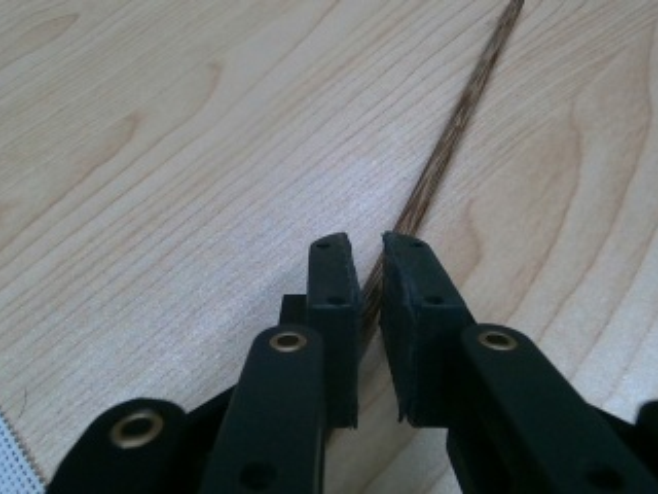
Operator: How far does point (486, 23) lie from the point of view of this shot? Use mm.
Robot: 160 mm
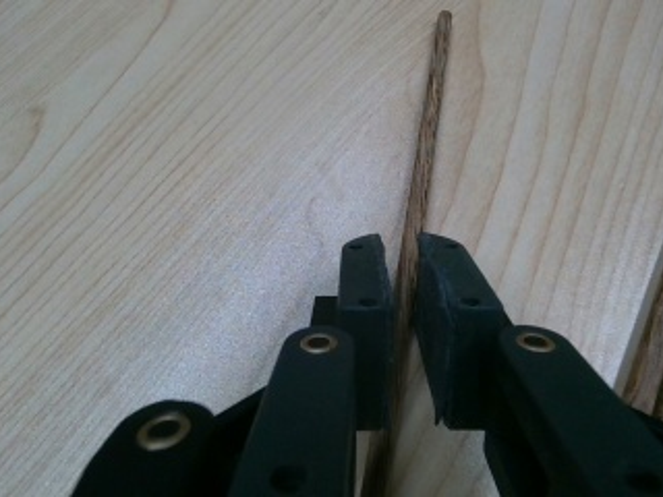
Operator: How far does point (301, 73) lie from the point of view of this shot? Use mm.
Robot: 146 mm
